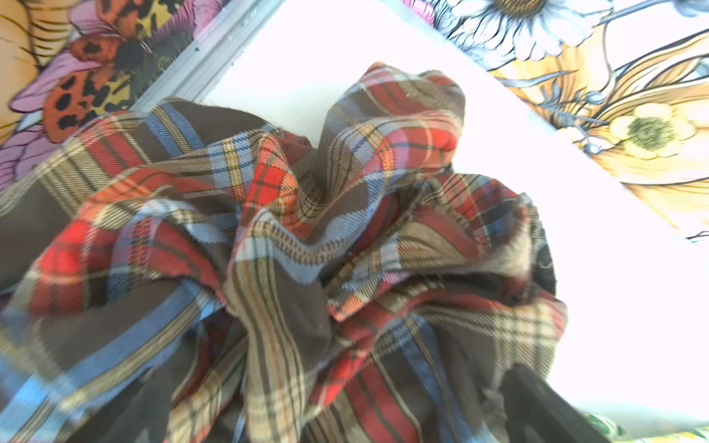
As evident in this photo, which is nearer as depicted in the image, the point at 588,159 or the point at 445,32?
the point at 445,32

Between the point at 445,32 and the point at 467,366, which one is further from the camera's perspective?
the point at 445,32

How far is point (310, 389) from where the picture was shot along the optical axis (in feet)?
0.448

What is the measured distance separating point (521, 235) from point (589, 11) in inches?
9.01

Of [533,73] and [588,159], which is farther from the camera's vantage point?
[588,159]

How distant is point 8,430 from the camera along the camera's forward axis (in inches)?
4.11

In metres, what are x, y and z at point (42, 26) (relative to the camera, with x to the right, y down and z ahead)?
(-0.159, -0.093, 0.163)

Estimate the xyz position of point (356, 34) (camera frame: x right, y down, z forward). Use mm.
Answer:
(1, -154, 294)

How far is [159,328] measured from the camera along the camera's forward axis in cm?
12.1

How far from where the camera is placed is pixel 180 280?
130mm

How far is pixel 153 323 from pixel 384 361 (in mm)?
97

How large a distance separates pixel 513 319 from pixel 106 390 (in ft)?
0.456

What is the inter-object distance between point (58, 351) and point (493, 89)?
0.367 meters

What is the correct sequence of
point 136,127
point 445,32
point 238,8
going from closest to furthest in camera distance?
1. point 136,127
2. point 238,8
3. point 445,32

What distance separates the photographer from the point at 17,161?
8.10 inches

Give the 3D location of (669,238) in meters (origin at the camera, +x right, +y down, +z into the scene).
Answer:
(0.314, 0.014, 0.367)

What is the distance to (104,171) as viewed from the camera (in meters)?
0.168

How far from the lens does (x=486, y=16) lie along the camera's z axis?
1.004 feet

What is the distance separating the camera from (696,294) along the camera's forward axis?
36.1cm

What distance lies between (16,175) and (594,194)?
18.22 inches

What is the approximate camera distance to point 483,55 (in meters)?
0.340

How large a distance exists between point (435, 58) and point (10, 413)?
334 mm

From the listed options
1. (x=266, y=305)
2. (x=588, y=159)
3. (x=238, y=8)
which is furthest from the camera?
(x=588, y=159)
